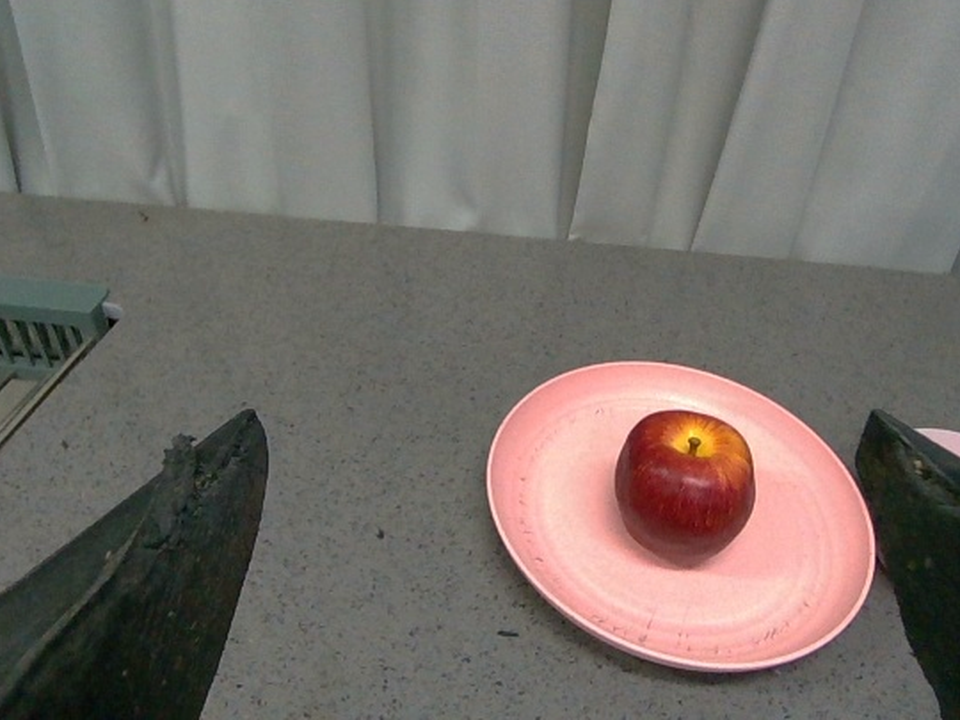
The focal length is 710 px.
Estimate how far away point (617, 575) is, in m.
0.40
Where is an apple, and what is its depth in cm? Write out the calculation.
Pixel: (687, 470)
Edge pixels: (651, 550), (717, 418)
Span in the image = √((717 - 651)² + (550 - 418)²) = 148 px
Actual span ≈ 8.3 cm
Depth = focal length · actual span / span in the image = 710 · 8.3 / 148 = 39.8 cm
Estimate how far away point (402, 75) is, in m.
0.67
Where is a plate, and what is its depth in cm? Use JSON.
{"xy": [784, 587], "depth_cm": 40.0}
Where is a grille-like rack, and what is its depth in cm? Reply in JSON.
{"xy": [2, 338], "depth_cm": 61.2}
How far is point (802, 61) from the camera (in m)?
0.61
